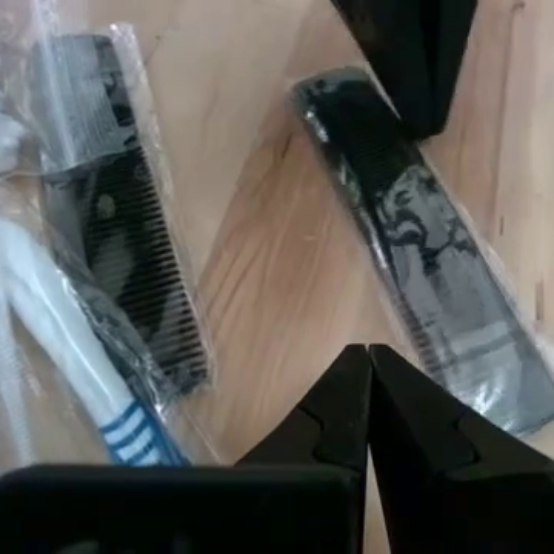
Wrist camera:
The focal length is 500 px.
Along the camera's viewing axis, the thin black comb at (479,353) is 13.2 cm out.
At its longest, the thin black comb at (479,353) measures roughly 12.7 cm.
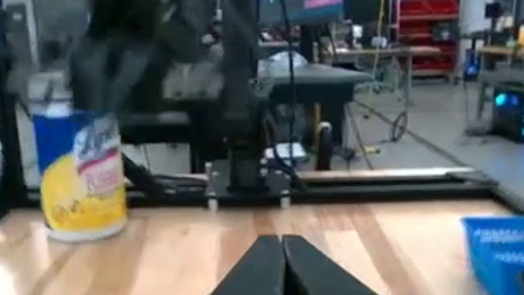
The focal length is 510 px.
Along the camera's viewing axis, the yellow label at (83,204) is 63.4 cm out.
